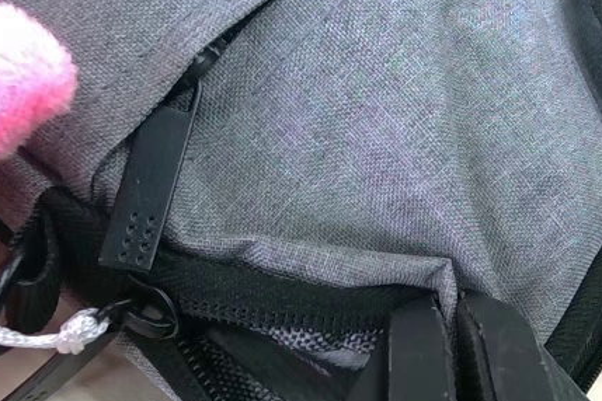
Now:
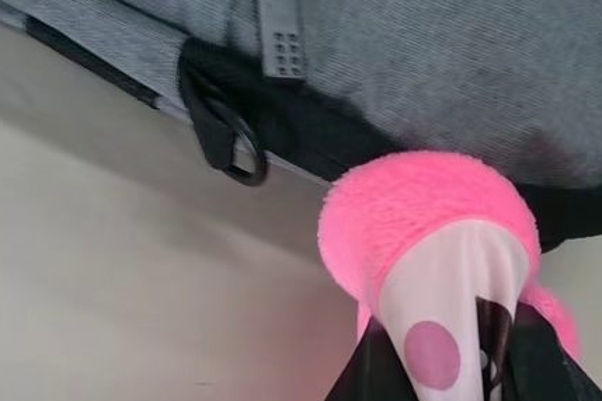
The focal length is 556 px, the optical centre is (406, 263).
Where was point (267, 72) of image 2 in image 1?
moved
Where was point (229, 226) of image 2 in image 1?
hidden
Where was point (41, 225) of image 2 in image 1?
out of view
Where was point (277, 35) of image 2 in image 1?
moved
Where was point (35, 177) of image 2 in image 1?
out of view
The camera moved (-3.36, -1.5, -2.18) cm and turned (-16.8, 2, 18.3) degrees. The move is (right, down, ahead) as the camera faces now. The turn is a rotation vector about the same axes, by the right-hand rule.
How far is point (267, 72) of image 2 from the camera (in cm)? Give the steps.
Match in image 1: it moved, so can't triangulate
Depth by eye: about 10.1 cm
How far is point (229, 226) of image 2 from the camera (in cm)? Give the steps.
Match in image 1: hidden, so can't triangulate
Depth by eye: about 13.0 cm
